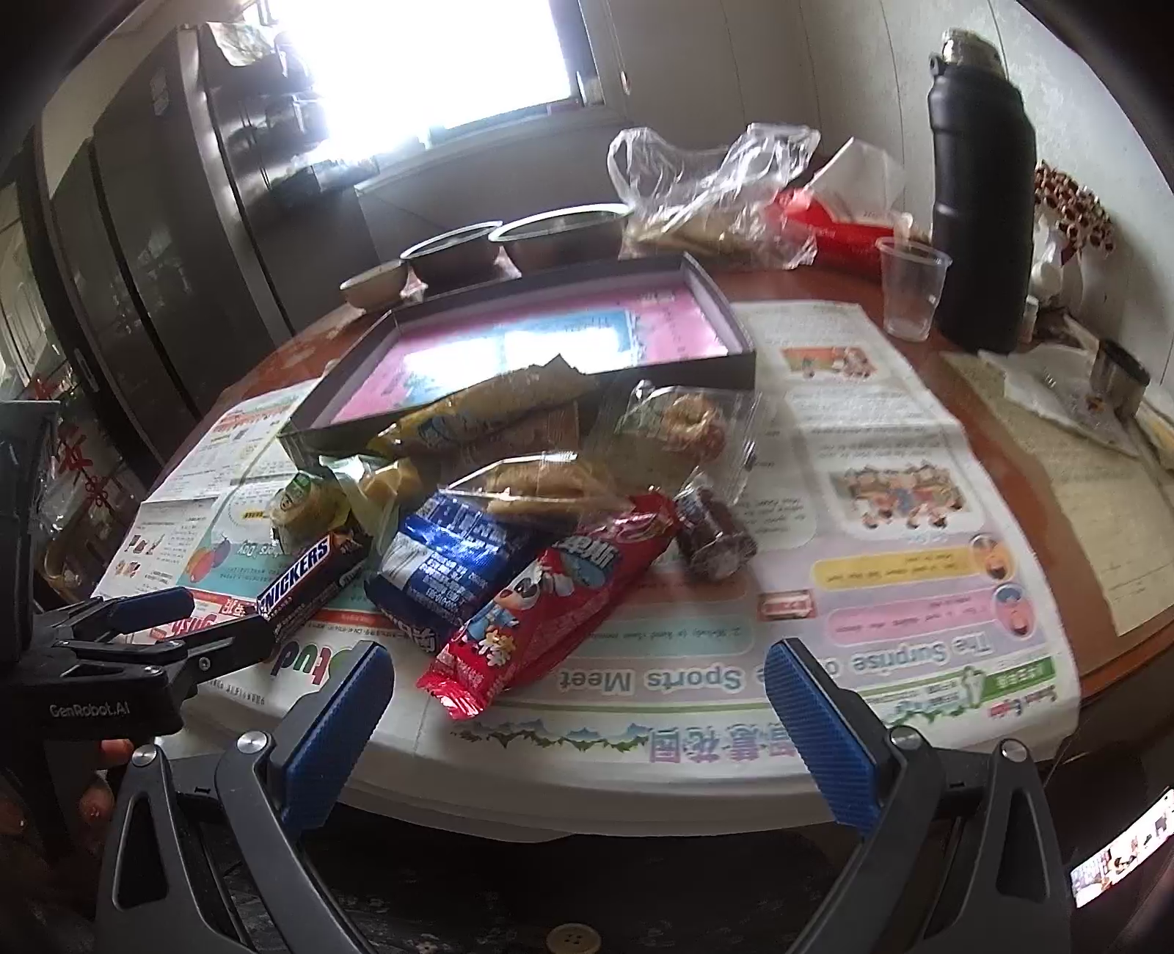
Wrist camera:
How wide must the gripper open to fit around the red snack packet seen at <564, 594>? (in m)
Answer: It measures about 0.033 m.
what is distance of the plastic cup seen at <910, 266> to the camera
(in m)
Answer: 0.238 m from the camera.
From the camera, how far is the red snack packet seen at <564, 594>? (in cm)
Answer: It's about 15.0 cm away.
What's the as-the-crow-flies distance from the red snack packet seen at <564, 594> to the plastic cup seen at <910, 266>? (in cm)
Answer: Around 34.9 cm.
